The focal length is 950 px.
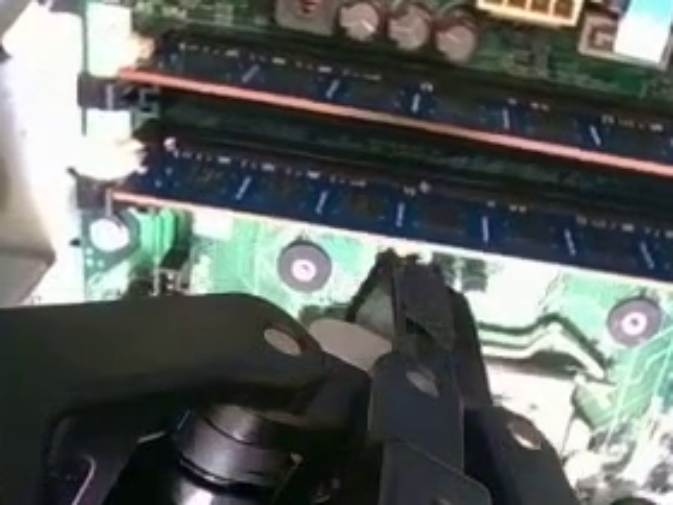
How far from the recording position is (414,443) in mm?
104

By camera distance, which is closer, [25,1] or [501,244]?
[501,244]

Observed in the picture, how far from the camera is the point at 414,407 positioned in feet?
0.37

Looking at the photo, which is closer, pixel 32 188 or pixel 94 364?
pixel 94 364

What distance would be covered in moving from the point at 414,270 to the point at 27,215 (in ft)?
0.36

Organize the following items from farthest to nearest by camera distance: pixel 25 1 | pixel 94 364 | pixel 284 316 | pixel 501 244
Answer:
pixel 25 1 > pixel 501 244 > pixel 284 316 > pixel 94 364

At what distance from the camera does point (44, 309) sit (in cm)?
9.5

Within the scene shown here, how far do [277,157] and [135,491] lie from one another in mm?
98

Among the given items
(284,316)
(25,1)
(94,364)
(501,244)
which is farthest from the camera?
(25,1)

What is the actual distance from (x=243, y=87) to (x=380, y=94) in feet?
0.08

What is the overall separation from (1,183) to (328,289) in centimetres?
7.9

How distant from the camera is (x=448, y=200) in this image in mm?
187

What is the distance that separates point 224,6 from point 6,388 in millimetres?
125

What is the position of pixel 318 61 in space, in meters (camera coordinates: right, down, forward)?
(-0.003, -0.035, 0.182)

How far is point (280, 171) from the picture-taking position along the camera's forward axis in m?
0.19

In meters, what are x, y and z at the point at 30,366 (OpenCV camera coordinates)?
(-0.027, 0.010, 0.086)

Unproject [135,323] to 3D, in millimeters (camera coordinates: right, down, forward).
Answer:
(-21, 8, 101)

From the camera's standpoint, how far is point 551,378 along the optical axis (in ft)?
0.71

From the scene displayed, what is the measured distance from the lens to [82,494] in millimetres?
93

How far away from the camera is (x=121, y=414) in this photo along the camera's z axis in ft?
0.30

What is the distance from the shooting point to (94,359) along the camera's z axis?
0.09 meters

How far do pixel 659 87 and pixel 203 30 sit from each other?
91 mm

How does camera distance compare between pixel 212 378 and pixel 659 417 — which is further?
pixel 659 417
